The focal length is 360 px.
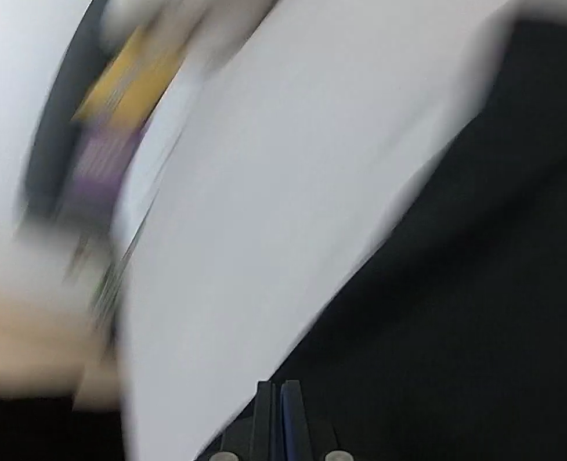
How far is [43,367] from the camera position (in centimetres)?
124.9

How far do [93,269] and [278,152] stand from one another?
64.15 inches

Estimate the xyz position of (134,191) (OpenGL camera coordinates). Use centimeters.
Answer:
(-52.4, 15.4, -119.2)

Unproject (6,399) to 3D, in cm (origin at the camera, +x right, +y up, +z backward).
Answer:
(-100.3, -55.8, -88.2)

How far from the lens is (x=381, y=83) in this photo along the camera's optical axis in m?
0.250

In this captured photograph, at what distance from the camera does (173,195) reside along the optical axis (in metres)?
0.795

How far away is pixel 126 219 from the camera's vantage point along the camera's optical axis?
3.982ft

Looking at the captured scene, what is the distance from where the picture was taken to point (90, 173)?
1.290 m

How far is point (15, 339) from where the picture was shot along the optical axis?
1294 millimetres

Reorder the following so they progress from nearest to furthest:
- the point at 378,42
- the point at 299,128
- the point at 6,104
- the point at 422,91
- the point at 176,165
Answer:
the point at 422,91
the point at 378,42
the point at 299,128
the point at 176,165
the point at 6,104

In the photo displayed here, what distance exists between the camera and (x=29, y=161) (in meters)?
1.330

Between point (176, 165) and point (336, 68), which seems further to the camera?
point (176, 165)

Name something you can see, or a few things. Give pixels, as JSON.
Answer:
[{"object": "black pants", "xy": [531, 301]}]

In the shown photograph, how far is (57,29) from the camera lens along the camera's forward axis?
3.983ft

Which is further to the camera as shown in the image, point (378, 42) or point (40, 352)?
point (40, 352)

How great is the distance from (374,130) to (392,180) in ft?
0.164

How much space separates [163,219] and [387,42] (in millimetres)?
674

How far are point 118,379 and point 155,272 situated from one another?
41.55 inches
